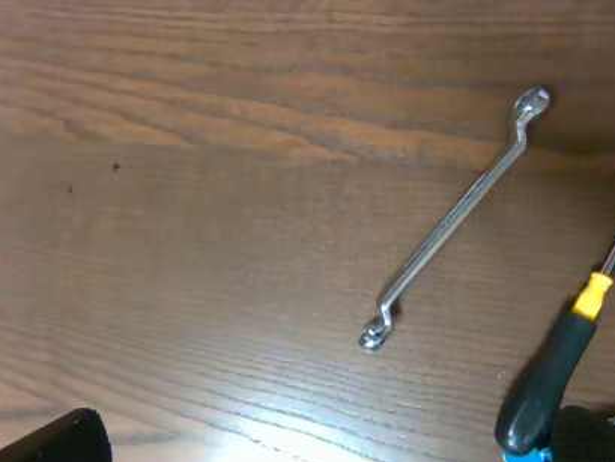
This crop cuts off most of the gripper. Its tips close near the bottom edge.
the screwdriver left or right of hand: right
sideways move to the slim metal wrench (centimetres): right by 7
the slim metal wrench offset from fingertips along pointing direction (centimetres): 18
